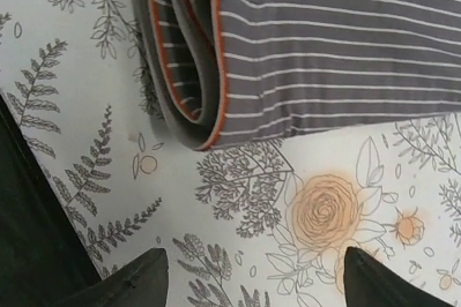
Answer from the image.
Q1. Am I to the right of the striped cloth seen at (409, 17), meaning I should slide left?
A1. no

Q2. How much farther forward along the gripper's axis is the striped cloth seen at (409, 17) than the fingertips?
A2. 117 mm

